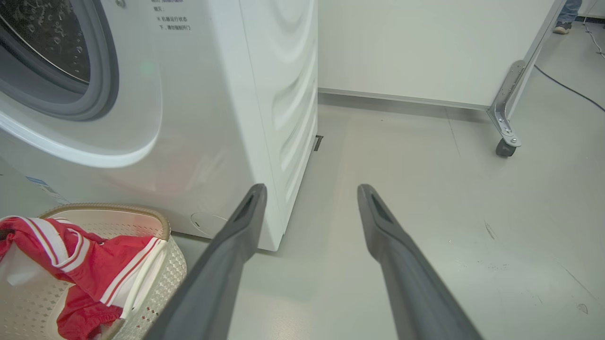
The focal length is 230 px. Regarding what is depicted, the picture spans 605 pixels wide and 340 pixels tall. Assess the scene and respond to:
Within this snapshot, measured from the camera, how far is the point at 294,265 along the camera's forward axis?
470mm

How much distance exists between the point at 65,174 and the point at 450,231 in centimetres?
78.5

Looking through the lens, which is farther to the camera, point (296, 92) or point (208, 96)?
point (296, 92)

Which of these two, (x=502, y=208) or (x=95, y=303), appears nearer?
(x=95, y=303)

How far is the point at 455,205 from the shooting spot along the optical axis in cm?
55.8

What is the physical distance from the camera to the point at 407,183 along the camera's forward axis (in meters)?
0.61

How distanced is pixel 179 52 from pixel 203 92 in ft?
0.12

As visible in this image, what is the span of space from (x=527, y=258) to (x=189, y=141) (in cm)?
66.8

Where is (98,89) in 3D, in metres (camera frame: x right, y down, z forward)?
(-0.243, -0.116, 0.271)

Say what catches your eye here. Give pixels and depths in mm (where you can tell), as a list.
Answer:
- castor (505,148): 643 mm
- grey gasket (103,85): 265 mm
- cable (567,88)

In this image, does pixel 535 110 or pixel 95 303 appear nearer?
pixel 95 303

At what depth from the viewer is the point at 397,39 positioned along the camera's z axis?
0.64 m

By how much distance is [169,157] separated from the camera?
1.007 feet

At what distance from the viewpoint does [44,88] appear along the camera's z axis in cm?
33.4

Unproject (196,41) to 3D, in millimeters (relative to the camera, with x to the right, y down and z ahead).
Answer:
(-87, -121, 192)

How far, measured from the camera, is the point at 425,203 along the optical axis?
0.56 m

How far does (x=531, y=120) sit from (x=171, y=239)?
3.841 feet

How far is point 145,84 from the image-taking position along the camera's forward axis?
25.5 cm
